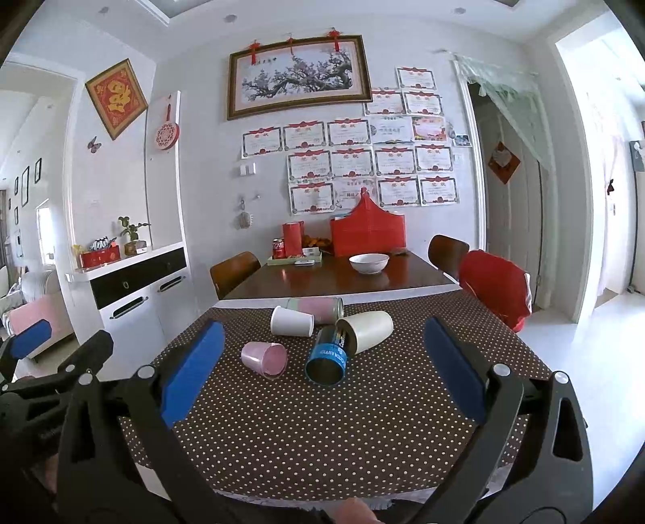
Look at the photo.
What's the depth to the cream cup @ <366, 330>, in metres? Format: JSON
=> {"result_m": 0.461}
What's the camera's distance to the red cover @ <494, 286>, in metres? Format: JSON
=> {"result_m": 0.697}
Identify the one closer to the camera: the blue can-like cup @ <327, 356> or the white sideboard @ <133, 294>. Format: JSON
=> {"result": "blue can-like cup"}
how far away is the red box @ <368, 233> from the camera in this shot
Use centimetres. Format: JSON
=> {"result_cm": 136.7}
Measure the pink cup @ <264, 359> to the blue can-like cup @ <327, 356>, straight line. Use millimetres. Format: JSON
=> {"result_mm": 115}
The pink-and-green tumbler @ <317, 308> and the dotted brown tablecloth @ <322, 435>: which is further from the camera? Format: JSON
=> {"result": "pink-and-green tumbler"}
